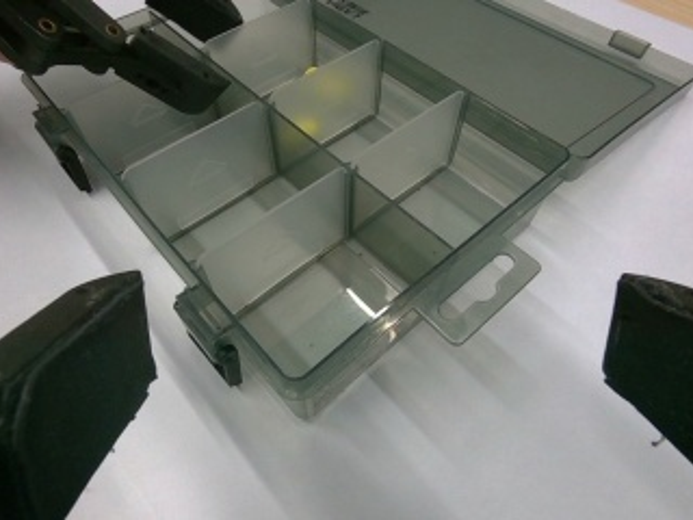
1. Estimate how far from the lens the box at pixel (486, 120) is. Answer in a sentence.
The range from the camera to the box at pixel (486, 120) is 18.8 cm.
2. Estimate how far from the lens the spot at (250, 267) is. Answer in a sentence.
The range from the camera to the spot at (250, 267) is 16.0 cm.
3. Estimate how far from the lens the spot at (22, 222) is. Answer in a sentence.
The range from the camera to the spot at (22, 222) is 20.1 cm.
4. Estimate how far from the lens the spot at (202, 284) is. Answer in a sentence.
The range from the camera to the spot at (202, 284) is 13.5 cm.
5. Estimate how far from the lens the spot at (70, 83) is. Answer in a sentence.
The range from the camera to the spot at (70, 83) is 21.7 cm.
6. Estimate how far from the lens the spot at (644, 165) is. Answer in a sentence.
The range from the camera to the spot at (644, 165) is 22.5 cm.
